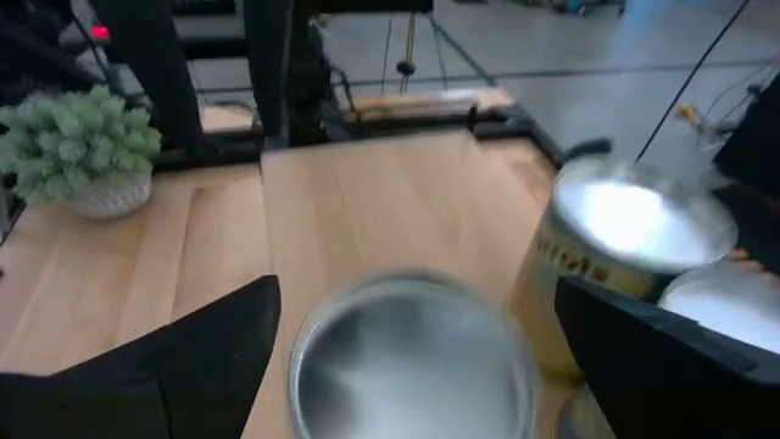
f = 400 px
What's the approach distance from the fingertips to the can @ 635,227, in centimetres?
5.3 centimetres
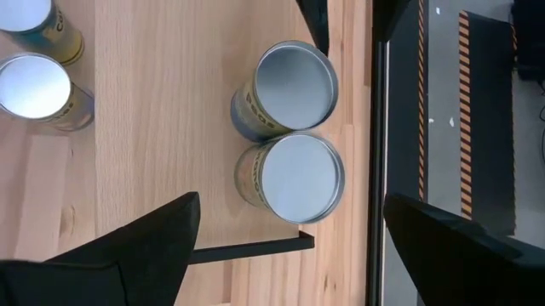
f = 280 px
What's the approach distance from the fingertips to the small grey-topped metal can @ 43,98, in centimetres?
18.5 centimetres
